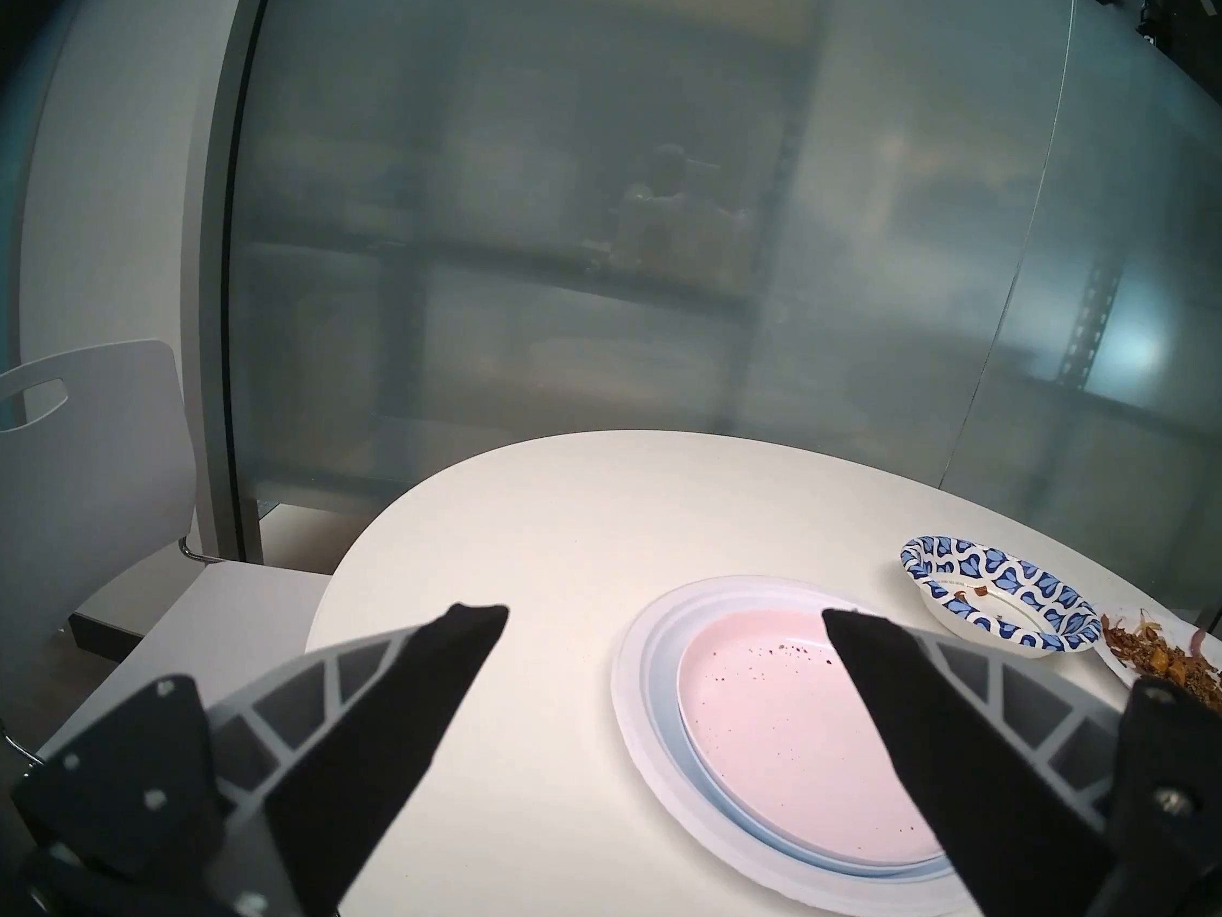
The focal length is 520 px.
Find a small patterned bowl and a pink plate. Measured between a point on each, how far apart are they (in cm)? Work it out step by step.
Small patterned bowl: pixel (1032, 610), depth ≈ 47.1 cm
Pink plate: pixel (778, 722), depth ≈ 29.2 cm
Difference in the image plane ≈ 28.8 cm
Depth difference = 47.1 − 29.2 = 17.9 cm
Total distance = √(difference in the image plane² + depth difference²) = √(28.8² + 17.9²) = 33.9 cm
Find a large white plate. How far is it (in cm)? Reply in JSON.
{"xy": [926, 889], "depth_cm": 19.2}
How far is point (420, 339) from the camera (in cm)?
84.2
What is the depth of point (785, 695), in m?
0.311
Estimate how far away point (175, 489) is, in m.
0.634
